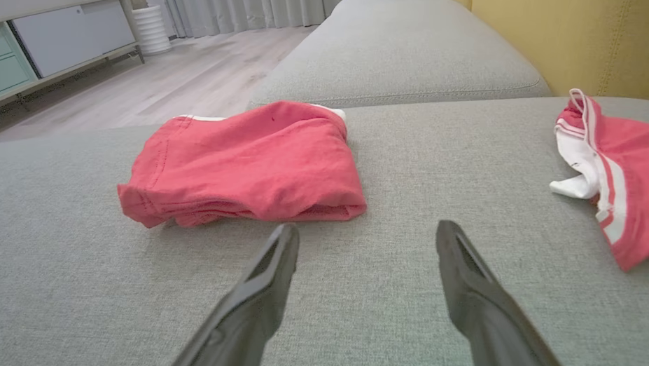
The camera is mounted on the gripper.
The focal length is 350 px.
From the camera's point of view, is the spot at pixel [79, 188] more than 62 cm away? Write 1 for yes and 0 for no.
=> 0
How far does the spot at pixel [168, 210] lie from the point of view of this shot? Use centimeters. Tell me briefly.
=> The depth of the spot at pixel [168, 210] is 22.7 cm.
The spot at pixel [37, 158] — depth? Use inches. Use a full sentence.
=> The range from the camera to the spot at pixel [37, 158] is 16.9 in.
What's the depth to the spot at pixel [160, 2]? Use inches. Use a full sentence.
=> From where the picture was taken, the spot at pixel [160, 2] is about 145.9 in away.
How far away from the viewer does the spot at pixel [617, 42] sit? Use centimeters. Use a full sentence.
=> Relative to the camera, the spot at pixel [617, 42] sits at a depth of 45.5 cm.
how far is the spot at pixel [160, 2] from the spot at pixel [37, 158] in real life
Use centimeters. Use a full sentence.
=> Measured point to point, the spot at pixel [37, 158] and the spot at pixel [160, 2] are 394.3 cm apart.
